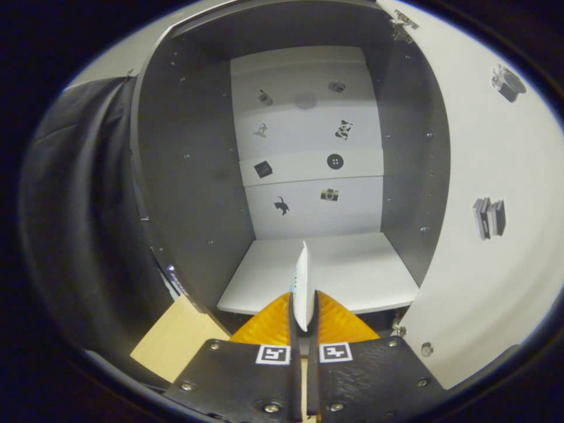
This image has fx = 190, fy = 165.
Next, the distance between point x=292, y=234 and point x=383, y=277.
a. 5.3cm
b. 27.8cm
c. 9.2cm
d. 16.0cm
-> b
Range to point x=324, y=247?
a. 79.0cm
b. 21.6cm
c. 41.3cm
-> c
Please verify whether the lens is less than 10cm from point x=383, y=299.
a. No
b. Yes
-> a
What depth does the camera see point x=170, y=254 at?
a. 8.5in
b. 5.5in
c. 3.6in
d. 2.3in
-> a
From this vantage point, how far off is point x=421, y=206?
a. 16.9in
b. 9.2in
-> b
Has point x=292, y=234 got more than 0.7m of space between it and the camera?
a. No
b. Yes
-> a
